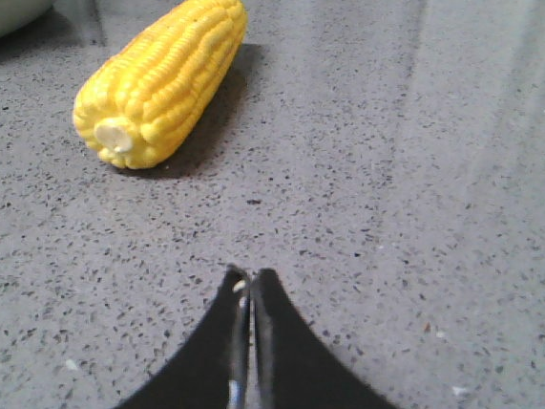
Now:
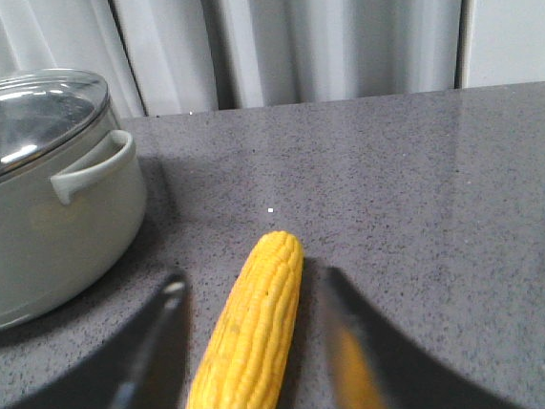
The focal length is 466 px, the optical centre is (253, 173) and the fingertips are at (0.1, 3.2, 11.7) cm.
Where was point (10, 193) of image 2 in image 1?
out of view
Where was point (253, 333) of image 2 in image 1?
[172, 43]
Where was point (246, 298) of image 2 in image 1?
[169, 20]
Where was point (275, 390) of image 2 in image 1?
[192, 103]
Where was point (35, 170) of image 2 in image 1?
out of view
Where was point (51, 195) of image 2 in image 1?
out of view
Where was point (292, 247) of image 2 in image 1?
[234, 2]
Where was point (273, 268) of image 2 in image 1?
[207, 6]
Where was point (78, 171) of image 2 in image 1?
out of view
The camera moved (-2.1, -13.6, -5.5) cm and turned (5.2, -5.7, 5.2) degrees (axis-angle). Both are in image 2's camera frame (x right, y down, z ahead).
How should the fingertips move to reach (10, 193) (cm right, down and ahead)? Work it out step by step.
Same point in image 1: out of view, so can't triangulate
Depth ≈ 31.6 cm
Right of the camera ≈ -16.3 cm
Down from the camera ≈ 1.3 cm
Offset = (right, down, depth) − fingertips = (-16.3, 1.3, 31.6) − (0.1, 3.2, 11.7) = (-16.4, -1.9, 19.9) cm
Would closing now pinch that exact spot? no
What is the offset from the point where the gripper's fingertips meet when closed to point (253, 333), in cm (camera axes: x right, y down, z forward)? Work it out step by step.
Same point in image 1: (172, 43)
Lens distortion: small
With the camera's turn undone = (172, 43) rotated by (-5.2, 5.7, -5.2) degrees = (211, 94)
Disparity in y = 94 − 333 = -239 px
Pixels from centre = 94 − 173 = -79 px
Depth = (focal length × move down − pixels from centre × move ahead) ÷ disparity = (466 × (-13.6) − (-79) × (-5.5)) ÷ (-239) = (-6337.6 − 434.5) ÷ (-239) = -6772.1 ÷ (-239) = 28.3 cm
Right of the camera = (x − centre x) × depth ÷ focal length = (253 − 253) × 28.3 ÷ 466 = 0.0 cm
Down from the camera = (y − centre y) × depth ÷ focal length = (333 − 173) × 28.3 ÷ 466 = 9.7 cm
Offset = (right, down, depth) − fingertips = (0.0, 9.7, 28.3) − (0.1, 3.2, 11.7) = (-0.1, 6.5, 16.6) cm
Would closing now pinch that exact spot? no
